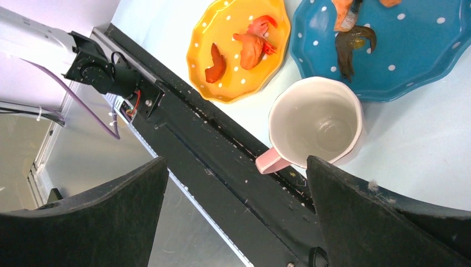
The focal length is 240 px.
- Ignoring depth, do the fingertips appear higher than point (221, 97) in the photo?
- nope
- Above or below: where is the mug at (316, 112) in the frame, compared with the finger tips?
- above
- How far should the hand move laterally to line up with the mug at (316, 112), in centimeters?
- right: 9.2cm
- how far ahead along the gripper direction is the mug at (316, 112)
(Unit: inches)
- approx. 4.5in
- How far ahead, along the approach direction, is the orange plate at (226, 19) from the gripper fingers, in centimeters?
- approx. 34.0cm
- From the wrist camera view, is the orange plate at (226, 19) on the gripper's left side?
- yep
